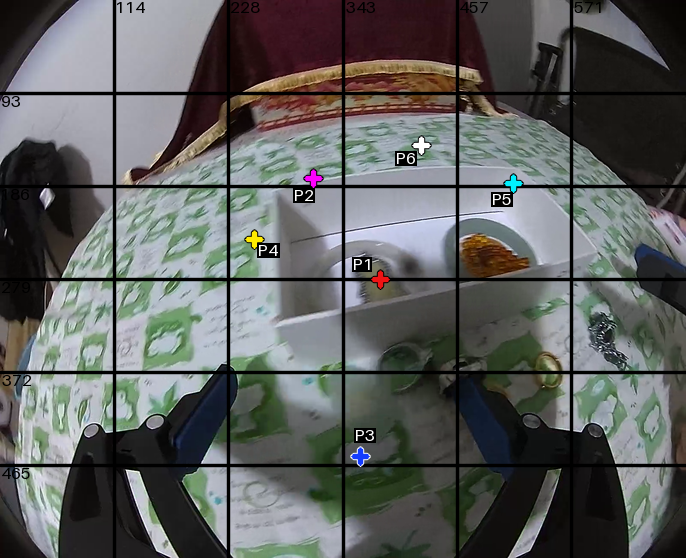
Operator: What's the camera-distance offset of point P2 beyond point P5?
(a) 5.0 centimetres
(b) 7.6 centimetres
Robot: b
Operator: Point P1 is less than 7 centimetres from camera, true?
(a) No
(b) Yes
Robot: a
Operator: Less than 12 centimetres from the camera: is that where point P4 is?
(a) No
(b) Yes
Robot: a
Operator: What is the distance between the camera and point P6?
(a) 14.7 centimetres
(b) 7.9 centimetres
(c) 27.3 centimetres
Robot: c
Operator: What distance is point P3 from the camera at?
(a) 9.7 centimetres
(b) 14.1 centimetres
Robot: a
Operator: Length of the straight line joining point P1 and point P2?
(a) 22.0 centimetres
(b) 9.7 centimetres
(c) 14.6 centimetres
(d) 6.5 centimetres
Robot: c
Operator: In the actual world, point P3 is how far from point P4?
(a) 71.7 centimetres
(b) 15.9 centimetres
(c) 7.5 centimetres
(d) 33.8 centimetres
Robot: b
